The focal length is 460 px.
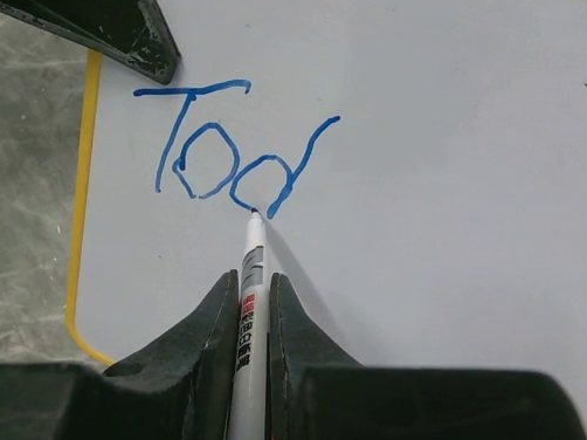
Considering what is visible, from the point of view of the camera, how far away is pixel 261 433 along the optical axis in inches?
3.73

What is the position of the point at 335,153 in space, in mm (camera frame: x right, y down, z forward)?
(16, -26, 181)

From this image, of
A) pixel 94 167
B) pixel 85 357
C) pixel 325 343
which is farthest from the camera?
pixel 85 357

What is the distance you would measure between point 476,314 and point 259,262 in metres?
0.102

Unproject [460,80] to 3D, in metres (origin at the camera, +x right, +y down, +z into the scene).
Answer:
(0.055, -0.047, 0.156)

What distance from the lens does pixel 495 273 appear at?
188mm

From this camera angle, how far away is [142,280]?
0.793 ft

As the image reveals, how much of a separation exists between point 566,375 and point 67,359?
296mm

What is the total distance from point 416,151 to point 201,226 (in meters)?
0.103

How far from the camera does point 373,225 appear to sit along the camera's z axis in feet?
0.627

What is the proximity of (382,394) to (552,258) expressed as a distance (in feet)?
0.563

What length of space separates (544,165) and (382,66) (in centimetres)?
6.6

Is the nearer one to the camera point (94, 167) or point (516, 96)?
point (516, 96)

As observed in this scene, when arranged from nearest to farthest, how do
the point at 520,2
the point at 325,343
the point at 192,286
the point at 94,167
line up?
the point at 325,343
the point at 520,2
the point at 94,167
the point at 192,286

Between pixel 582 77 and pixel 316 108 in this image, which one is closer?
pixel 582 77

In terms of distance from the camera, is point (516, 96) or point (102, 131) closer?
point (516, 96)

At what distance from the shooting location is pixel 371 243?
0.643 ft

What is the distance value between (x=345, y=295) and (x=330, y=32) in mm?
113

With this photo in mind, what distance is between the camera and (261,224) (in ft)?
0.621

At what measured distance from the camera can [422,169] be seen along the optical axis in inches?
6.87

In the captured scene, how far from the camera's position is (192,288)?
23.6 cm

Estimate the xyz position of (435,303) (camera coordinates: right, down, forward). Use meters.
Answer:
(0.062, 0.036, 0.202)

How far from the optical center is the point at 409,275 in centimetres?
19.9
